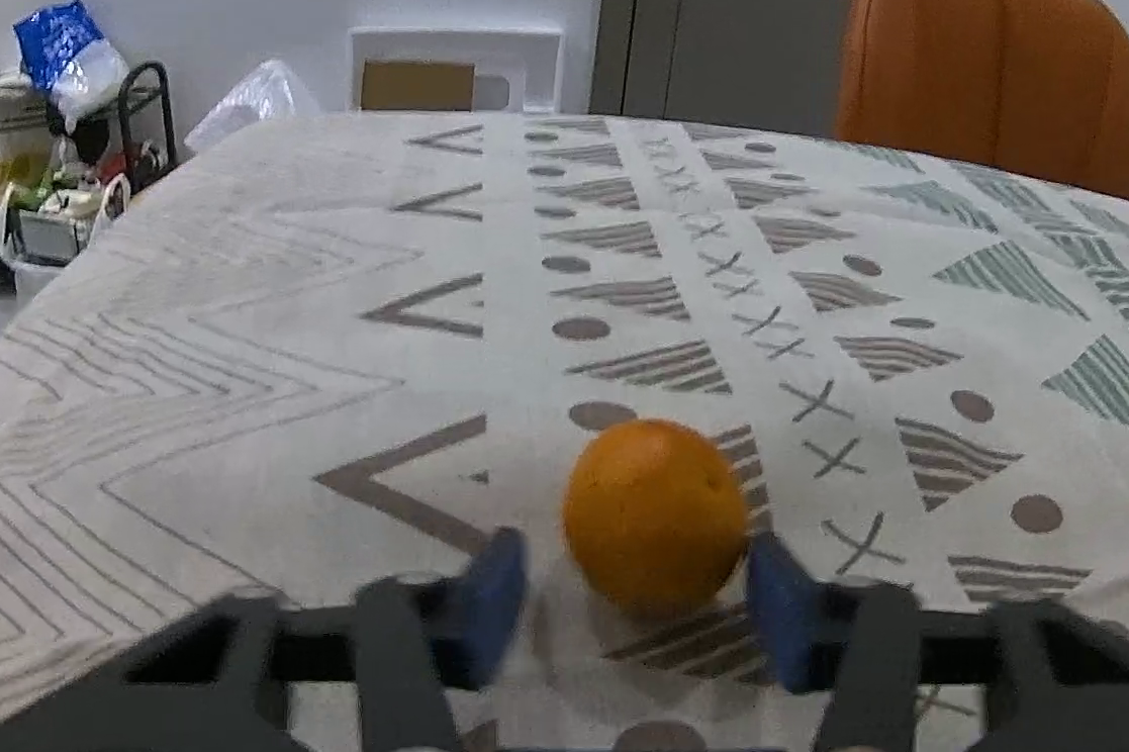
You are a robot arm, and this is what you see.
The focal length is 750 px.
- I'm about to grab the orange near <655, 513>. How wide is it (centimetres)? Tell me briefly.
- Side to side, the width of the orange near <655, 513> is about 4.0 centimeters.
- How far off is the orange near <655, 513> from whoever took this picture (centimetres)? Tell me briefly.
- The orange near <655, 513> sits 14.7 centimeters from the camera.
